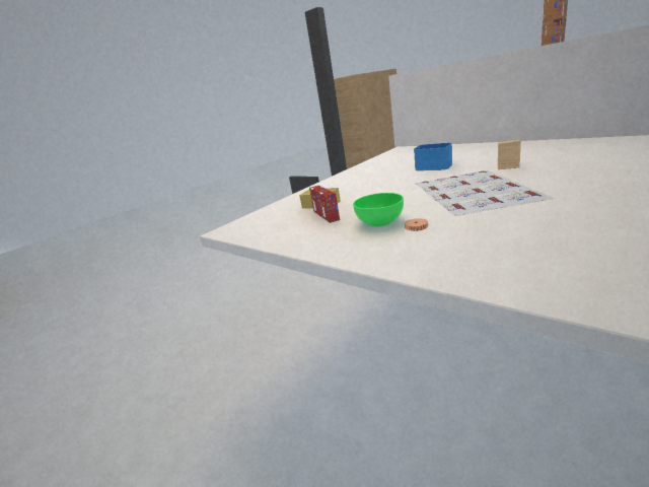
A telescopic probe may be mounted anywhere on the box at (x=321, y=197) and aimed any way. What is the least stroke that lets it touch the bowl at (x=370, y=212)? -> 49 millimetres
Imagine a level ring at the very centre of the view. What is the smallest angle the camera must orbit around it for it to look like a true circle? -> 67 deg
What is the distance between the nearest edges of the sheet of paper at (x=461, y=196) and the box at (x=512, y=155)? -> 23 millimetres
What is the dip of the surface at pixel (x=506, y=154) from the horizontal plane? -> 90 deg
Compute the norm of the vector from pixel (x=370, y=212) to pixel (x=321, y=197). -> 153 millimetres
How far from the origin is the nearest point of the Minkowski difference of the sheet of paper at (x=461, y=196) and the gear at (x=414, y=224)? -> 65 millimetres
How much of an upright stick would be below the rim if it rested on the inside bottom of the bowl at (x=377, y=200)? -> 48 millimetres
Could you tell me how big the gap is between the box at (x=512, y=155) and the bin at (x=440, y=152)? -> 140 millimetres
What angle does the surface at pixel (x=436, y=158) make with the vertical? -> 0 deg
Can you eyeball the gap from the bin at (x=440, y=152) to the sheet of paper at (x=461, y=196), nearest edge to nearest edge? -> 86 millimetres
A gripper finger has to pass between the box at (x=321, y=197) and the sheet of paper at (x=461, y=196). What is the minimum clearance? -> 234 millimetres
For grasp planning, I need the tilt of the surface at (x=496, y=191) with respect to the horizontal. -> 0 deg
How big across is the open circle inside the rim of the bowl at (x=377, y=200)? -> 102 millimetres
